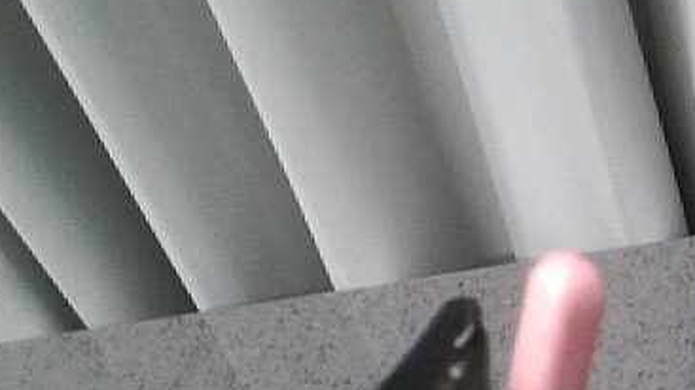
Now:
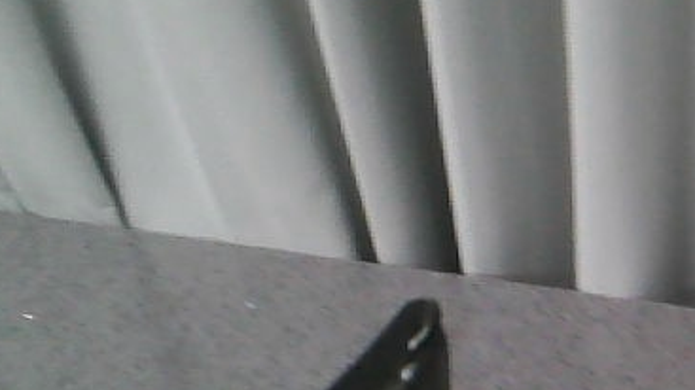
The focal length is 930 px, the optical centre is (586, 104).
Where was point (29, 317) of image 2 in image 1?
out of view
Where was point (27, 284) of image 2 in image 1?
out of view
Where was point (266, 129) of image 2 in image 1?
out of view
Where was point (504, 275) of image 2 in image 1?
[252, 308]
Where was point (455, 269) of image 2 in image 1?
[199, 321]
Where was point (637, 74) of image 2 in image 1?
[309, 3]
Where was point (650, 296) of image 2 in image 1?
[426, 279]
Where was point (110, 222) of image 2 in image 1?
out of view
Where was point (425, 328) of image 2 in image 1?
on the gripper
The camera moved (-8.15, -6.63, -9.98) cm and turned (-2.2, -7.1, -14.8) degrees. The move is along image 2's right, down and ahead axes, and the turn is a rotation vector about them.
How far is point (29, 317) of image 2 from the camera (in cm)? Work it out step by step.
In image 1: out of view, so can't triangulate
Estimated depth: about 61.7 cm
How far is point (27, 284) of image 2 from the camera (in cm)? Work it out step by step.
In image 1: out of view, so can't triangulate
Estimated depth: about 64.9 cm
